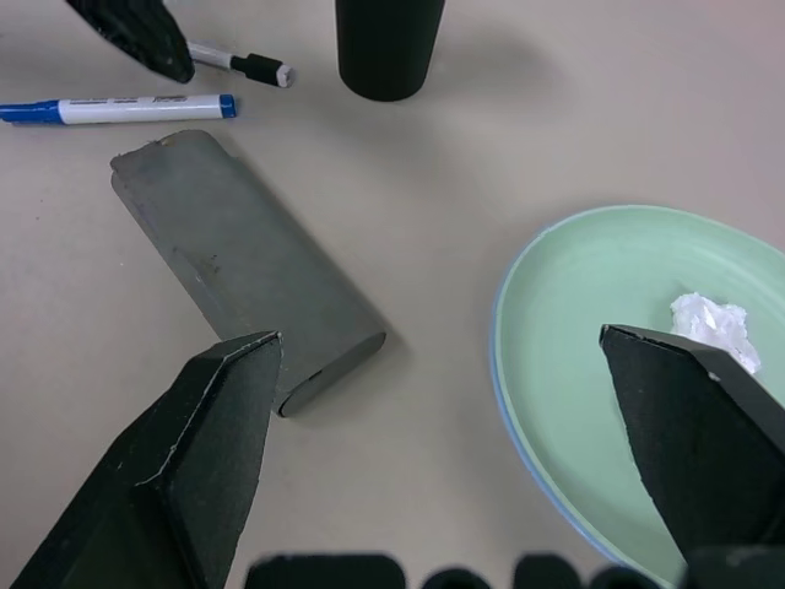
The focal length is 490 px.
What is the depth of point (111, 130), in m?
0.290
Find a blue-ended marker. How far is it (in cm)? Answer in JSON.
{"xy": [145, 109], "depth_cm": 29.1}
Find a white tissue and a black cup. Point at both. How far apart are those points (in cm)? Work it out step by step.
White tissue: pixel (713, 324), depth ≈ 24.2 cm
Black cup: pixel (385, 36), depth ≈ 27.3 cm
Offset across the image ≈ 23.1 cm
Depth offset = 27.3 - 24.2 = 3.1 cm
Distance = sqrt(offset across the image^2 + depth offset^2) = sqrt(23.1^2 + 3.1^2) = 23.3 cm
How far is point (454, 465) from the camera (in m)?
0.212
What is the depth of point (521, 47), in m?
0.357
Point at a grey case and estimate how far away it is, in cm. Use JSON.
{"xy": [254, 275], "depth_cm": 22.5}
